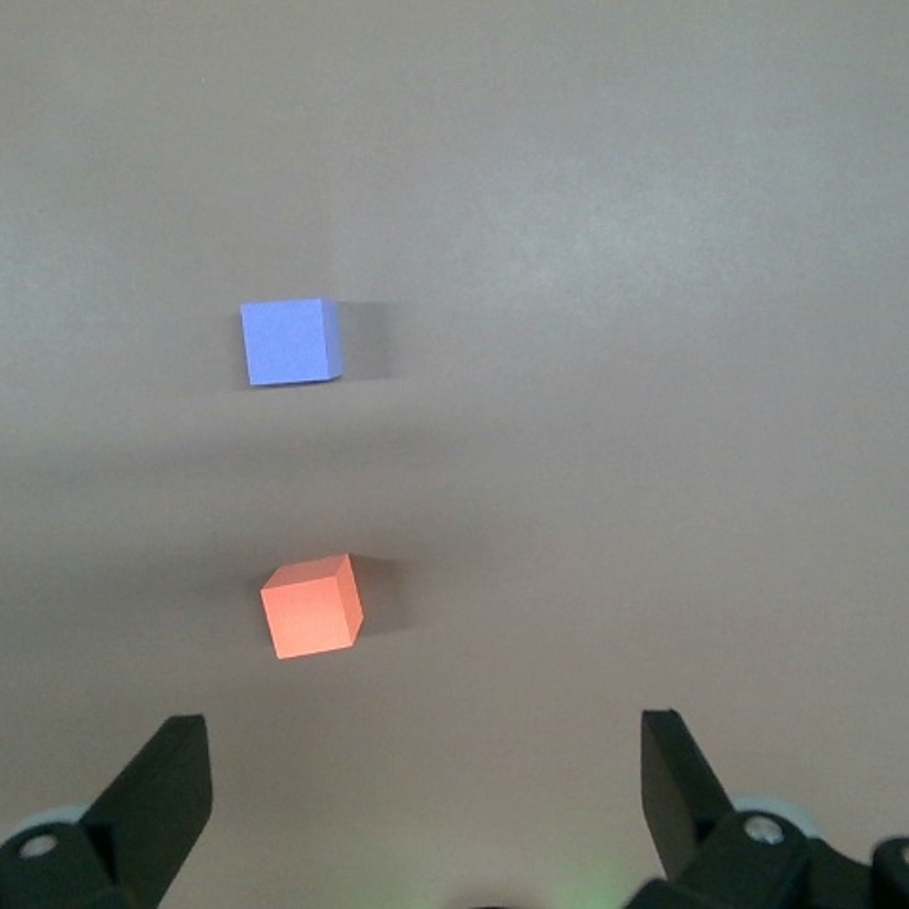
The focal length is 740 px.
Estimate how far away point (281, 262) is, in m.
0.581
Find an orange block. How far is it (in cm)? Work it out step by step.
Position in the image: (311, 601)
Edge pixels: (267, 615), (358, 598)
Apparent size = √((358 − 267)² + (615 − 598)²) = 93 px
Actual size ≈ 7.3 cm
Depth = focal length × actual size ÷ apparent size = 740 × 7.3 ÷ 93 = 58.1 cm
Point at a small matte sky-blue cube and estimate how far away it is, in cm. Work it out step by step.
Position in the image: (290, 336)
Edge pixels: (245, 345), (338, 338)
Apparent size = √((338 − 245)² + (345 − 338)²) = 93 px
Actual size ≈ 6.8 cm
Depth = focal length × actual size ÷ apparent size = 740 × 6.8 ÷ 93 = 54.1 cm
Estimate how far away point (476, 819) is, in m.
0.686
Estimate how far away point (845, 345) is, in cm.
59.1
